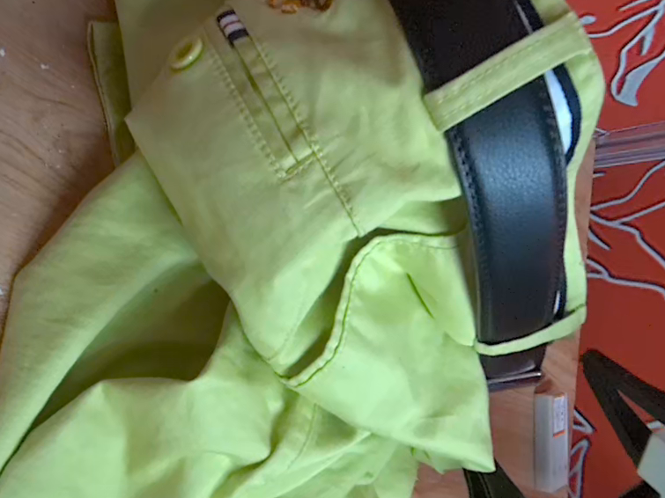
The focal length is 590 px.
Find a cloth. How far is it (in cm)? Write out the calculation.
Position in the image: (240, 372)
Edges: (74, 214), (473, 317)
Size in the image = sqrt((473 - 74)^2 + (317 - 214)^2) = 412 px
True size: about 17.4 cm
Distance = focal length * true size / size in the image = 590 * 17.4 / 412 = 24.9 cm
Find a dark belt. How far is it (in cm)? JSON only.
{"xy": [463, 10], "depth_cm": 21.6}
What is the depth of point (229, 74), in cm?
22.6
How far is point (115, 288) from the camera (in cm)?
25.2
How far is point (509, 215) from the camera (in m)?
0.22
